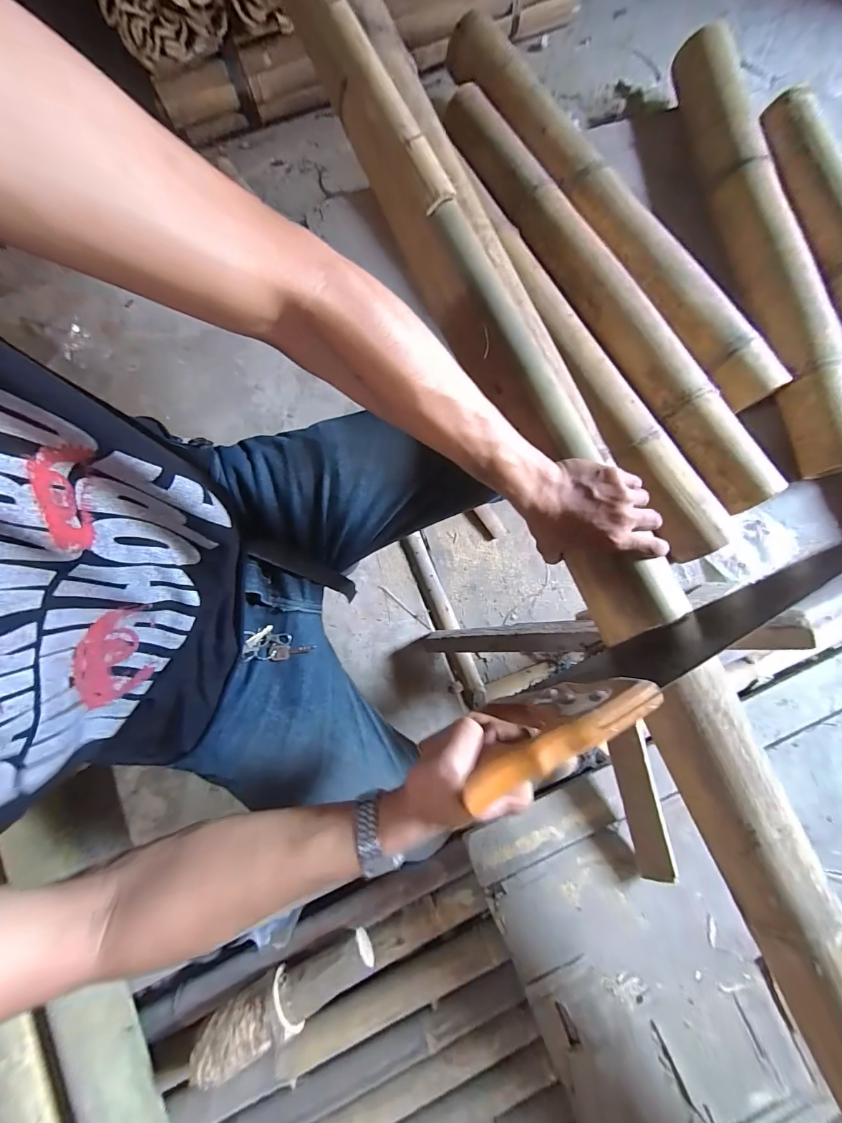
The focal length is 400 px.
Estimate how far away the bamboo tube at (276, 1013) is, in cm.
57.1
